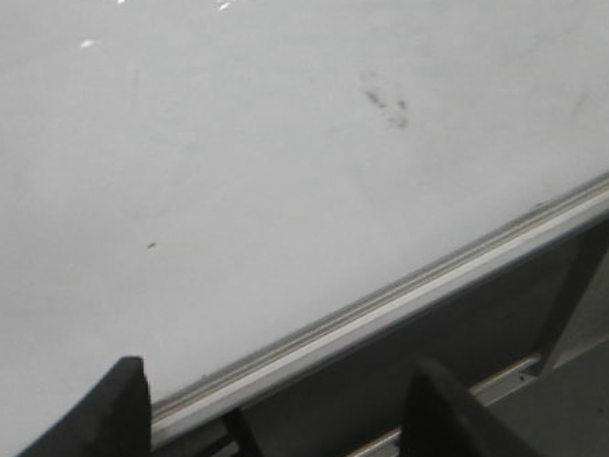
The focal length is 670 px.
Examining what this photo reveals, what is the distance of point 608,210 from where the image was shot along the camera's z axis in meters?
0.33

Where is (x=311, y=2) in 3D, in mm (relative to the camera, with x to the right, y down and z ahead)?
(3, -87, 257)

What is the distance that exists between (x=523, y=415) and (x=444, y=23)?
97.9 cm

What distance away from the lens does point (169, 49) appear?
243mm

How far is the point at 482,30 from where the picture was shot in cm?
28.6

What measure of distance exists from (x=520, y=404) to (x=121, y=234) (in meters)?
1.02

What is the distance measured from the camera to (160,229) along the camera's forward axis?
26.6 cm

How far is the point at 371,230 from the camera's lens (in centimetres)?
30.1

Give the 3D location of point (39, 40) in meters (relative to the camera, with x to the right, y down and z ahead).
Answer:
(-0.090, -0.064, 0.226)

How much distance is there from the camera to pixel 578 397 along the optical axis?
113.9 centimetres

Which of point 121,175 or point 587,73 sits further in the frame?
point 587,73

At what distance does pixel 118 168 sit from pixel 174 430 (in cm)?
11.8

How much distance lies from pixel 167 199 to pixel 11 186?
0.06m

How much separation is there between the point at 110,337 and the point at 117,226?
48mm

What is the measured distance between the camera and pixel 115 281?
267 mm

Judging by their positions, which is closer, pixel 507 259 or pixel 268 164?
pixel 268 164

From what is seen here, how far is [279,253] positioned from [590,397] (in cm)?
100.9

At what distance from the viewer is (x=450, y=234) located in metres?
0.32

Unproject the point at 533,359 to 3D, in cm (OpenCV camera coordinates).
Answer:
(22.7, 13.0, 68.7)

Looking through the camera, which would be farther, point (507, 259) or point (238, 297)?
point (507, 259)

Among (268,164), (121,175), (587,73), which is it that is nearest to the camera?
(121,175)

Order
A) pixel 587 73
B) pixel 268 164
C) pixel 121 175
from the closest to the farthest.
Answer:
pixel 121 175, pixel 268 164, pixel 587 73

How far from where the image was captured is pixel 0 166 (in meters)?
0.24
